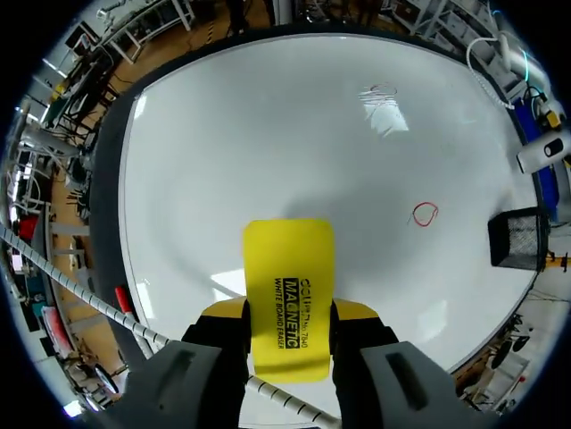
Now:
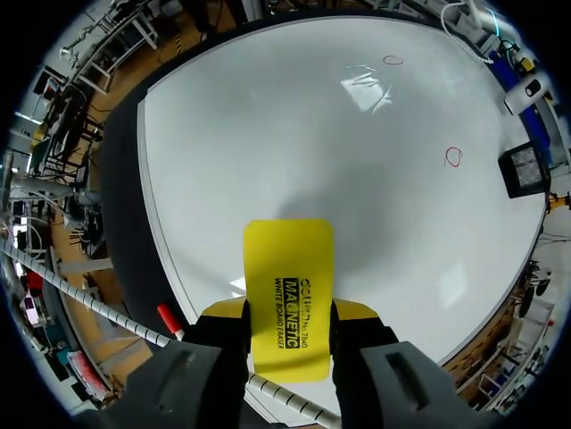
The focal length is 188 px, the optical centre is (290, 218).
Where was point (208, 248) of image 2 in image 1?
[153, 254]
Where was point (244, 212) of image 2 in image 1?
[180, 232]
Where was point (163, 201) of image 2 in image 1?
[130, 204]
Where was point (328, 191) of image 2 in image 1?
hidden
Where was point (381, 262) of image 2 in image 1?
hidden
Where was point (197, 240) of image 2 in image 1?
[147, 245]
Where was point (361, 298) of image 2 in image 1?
hidden
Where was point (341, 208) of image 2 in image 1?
hidden
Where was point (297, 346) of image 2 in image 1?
moved
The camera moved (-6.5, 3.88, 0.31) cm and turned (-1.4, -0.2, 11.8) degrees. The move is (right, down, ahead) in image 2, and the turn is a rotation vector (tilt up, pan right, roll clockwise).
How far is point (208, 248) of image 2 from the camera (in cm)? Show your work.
Same point in image 1: (153, 254)
Lens distortion: too large to triangulate
Estimated depth ~ 16.9 cm
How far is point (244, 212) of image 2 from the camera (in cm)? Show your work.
Same point in image 1: (180, 232)
Lens distortion: too large to triangulate
Estimated depth ~ 16.9 cm
